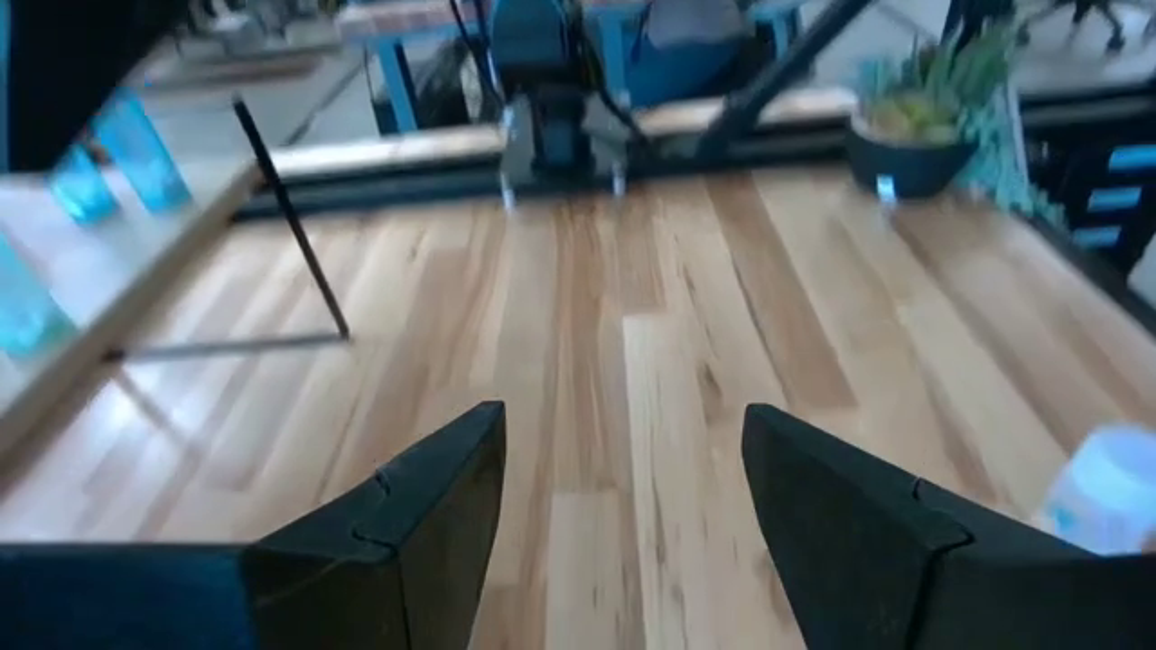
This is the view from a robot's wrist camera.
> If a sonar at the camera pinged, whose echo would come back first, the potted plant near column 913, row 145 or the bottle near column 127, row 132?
the bottle
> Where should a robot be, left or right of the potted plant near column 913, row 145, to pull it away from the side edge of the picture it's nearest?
left
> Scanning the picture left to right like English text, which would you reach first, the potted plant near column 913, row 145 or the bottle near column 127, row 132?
the bottle
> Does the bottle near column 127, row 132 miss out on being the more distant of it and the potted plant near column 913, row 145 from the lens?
yes
